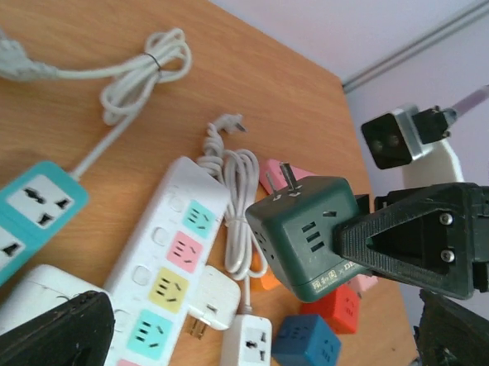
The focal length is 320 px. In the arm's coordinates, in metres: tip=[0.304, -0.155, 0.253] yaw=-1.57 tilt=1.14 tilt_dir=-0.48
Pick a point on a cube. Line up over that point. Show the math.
Cube: at (306, 238)
Spot straight below the gripper: (39, 340)
Offset right in the image ≈ 0.064 m
Offset up in the image ≈ 0.048 m
Image right, in the arm's axes = (cos(yaw), sin(yaw)) = (cos(-1.57), sin(-1.57)) = (0.001, -1.000)
Image up, in the arm's axes = (-sin(yaw), cos(yaw)) = (1.000, 0.001)
Move = offset right · image right + offset up · image up = 0.064 · (0.001, -1.000) + 0.048 · (1.000, 0.001) = (0.048, -0.064) m
New position = tip + move = (0.304, -0.155) + (0.048, -0.064) = (0.352, -0.219) m
Length of the move = √(0.048² + (-0.064)²) = 0.080 m
Lined up before the move (within 0.02 m)? 0.080 ≥ 0.02, so no
